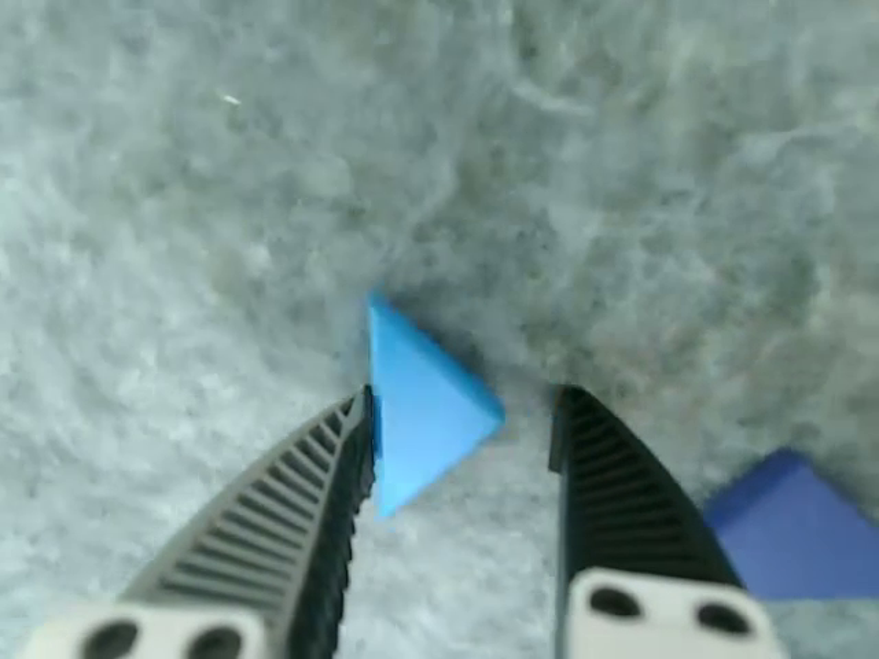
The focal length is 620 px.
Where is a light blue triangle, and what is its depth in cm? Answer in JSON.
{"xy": [419, 404], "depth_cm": 11.4}
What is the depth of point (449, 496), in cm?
13.0
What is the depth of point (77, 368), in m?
0.120
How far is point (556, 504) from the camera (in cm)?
13.1
